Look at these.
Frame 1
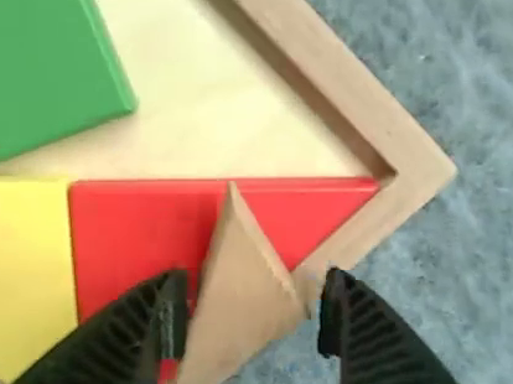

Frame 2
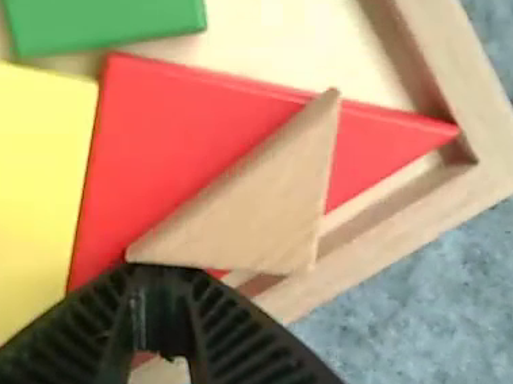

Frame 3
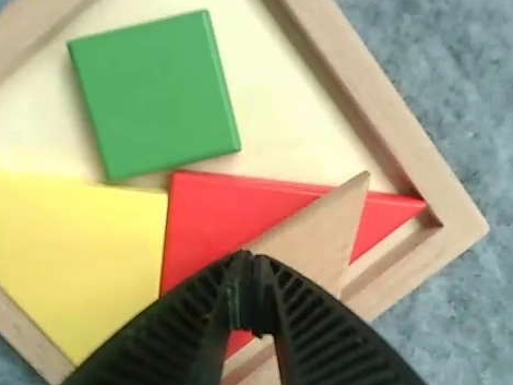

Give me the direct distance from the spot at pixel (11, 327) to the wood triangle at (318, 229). 85 mm
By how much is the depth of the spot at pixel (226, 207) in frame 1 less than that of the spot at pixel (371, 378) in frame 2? 33 mm
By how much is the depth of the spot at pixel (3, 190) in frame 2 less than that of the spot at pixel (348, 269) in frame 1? 29 mm
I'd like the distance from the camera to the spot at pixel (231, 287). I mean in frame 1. 120 mm
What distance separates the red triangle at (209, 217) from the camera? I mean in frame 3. 129 mm
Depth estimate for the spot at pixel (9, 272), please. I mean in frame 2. 117 mm
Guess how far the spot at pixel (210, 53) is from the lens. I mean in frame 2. 115 mm
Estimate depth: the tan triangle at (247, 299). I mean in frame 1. 123 mm
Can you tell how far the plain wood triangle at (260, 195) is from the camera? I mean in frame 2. 111 mm
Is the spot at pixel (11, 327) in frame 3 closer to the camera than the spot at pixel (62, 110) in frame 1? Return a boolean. false
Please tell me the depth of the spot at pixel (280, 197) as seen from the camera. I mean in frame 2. 112 mm
